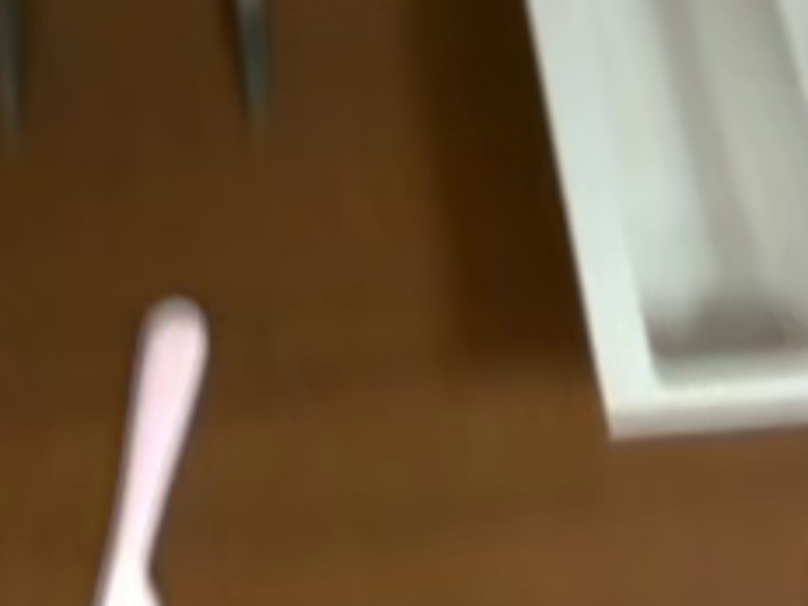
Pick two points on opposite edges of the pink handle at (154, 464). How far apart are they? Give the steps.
Actual size ≈ 9.7 cm
Edges: (139, 569), (180, 299)
Size in the image = sqrt((180 - 139)^2 + (569 - 299)^2) = 273 px
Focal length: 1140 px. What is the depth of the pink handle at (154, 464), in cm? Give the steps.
Distance from the camera = focal length * actual size / size in the image = 1140 * 9.7 / 273 = 40.5 cm
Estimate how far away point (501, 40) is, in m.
0.47
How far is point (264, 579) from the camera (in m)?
0.39
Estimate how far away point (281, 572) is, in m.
0.39
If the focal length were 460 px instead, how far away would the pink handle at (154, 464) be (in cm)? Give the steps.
Distance from the camera = focal length * actual size / size in the image = 460 * 9.7 / 273 = 16.3 cm
